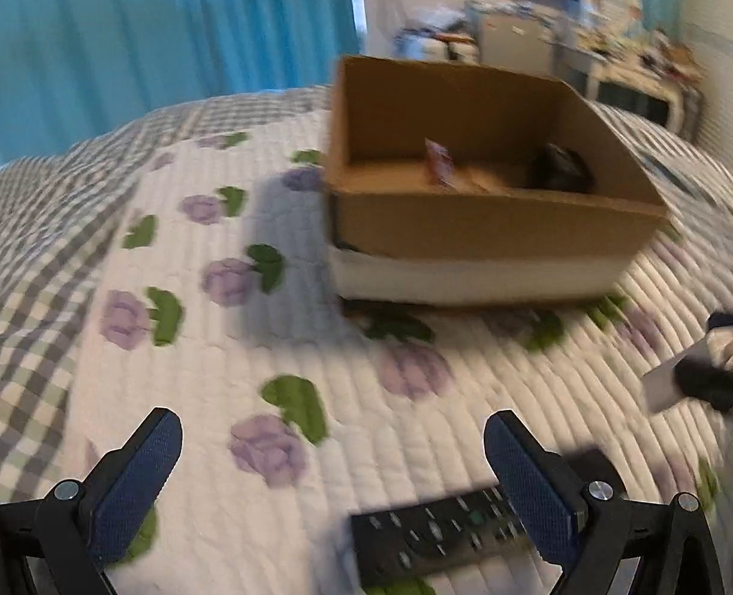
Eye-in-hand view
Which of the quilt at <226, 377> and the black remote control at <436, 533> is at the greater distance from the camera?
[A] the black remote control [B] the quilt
[B]
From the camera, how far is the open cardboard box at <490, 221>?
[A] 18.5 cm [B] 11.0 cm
[A]
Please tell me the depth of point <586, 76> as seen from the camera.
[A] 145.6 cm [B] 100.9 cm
[A]
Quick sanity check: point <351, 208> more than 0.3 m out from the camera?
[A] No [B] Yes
[A]
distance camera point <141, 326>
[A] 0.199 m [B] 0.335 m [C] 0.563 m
[A]
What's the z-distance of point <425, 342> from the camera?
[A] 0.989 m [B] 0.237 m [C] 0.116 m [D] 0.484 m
[B]
